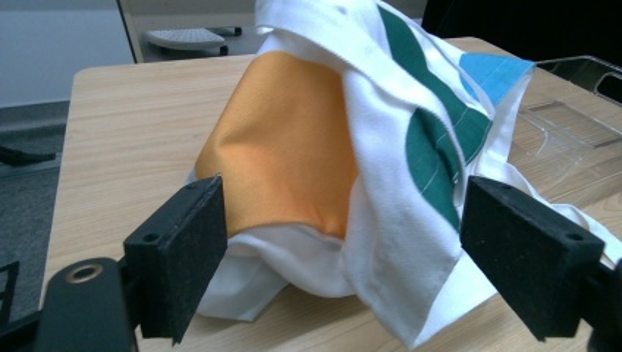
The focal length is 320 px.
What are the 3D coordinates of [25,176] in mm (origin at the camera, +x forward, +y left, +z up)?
(1065, 962, -5)

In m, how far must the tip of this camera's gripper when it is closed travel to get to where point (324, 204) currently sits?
0.088

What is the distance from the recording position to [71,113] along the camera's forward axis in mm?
366

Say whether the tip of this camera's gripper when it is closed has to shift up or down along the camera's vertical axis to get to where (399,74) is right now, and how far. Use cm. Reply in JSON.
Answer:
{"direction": "up", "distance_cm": 5.6}

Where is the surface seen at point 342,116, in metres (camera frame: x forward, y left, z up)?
(0.194, -0.020, 0.036)

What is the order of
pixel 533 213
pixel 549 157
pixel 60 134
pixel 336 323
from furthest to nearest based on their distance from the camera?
pixel 60 134, pixel 549 157, pixel 336 323, pixel 533 213

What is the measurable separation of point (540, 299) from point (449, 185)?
76 mm

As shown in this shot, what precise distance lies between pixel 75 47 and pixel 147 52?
624mm

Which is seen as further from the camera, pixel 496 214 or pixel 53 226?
pixel 53 226

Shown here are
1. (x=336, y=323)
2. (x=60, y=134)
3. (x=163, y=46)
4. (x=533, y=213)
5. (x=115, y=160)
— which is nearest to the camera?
(x=533, y=213)

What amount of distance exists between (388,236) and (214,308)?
5.17 inches

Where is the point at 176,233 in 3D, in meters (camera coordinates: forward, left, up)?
(0.069, 0.029, -0.013)

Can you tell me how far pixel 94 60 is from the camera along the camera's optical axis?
1242mm

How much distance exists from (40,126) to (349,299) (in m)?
1.553

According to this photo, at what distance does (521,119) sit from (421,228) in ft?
1.465

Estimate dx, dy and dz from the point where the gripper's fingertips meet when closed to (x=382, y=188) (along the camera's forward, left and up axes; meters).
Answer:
(0.023, -0.020, 0.001)

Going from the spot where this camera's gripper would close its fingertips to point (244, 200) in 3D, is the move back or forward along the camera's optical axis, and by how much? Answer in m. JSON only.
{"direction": "forward", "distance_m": 0.041}

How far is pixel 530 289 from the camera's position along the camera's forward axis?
71mm

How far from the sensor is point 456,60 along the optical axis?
32.6cm

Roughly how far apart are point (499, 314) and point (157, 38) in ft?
6.452

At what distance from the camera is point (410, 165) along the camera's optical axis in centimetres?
13.4

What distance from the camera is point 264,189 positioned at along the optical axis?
16.2cm

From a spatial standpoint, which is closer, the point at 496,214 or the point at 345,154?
the point at 496,214

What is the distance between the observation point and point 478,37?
1.557 meters

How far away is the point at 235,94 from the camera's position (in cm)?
16.8

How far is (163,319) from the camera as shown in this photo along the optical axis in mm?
67
